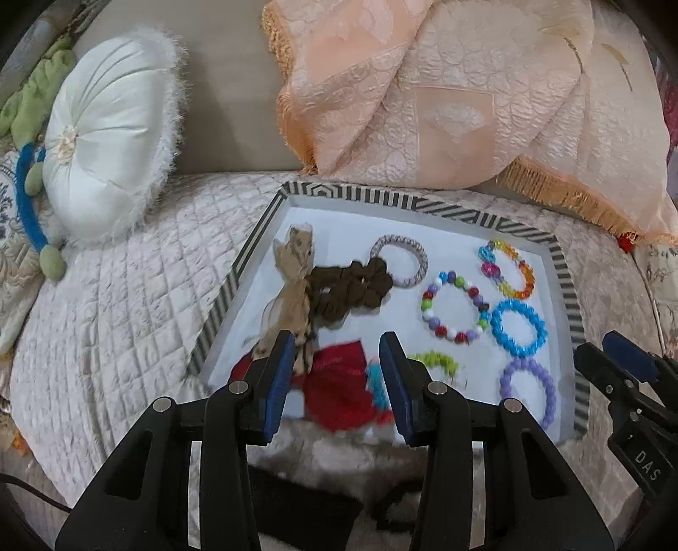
distance camera to the surface at (262, 484): 0.126 m
lens-to-surface at (224, 295) distance: 0.203 m
distance from the surface at (500, 116) to the surface at (114, 304): 0.518 m
the surface at (175, 397) camera range: 0.182 m
the surface at (500, 116) range from camera: 0.217 m
